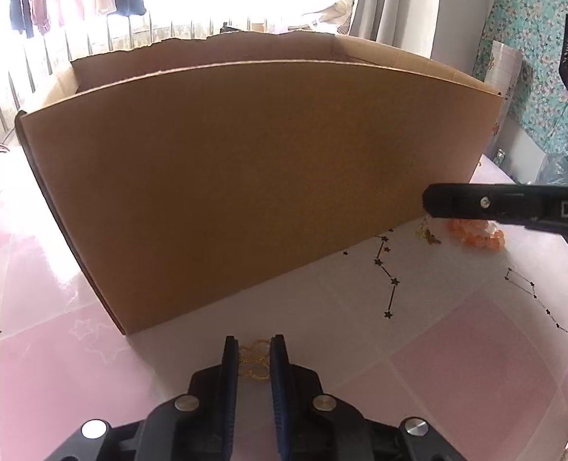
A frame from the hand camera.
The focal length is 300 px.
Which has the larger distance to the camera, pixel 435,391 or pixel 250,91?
pixel 435,391
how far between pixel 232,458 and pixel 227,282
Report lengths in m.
0.085
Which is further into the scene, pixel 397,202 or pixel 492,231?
pixel 492,231
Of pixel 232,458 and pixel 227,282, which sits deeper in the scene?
pixel 227,282
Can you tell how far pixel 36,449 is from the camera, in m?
0.075
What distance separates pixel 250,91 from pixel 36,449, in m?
0.180
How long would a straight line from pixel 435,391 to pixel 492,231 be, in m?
0.164
